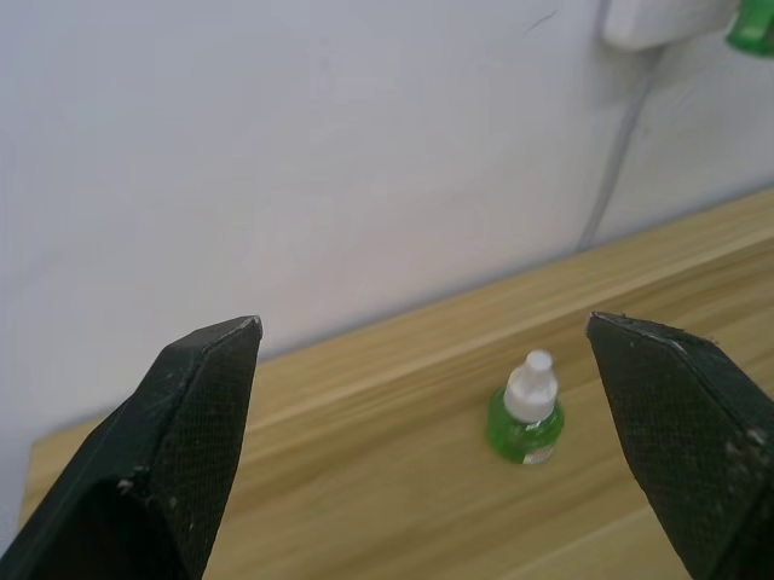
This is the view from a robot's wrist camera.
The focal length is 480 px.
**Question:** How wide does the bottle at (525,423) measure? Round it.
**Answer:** 0.04 m

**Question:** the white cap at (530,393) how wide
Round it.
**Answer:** 0.03 m

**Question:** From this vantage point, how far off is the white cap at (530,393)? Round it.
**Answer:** 0.27 m

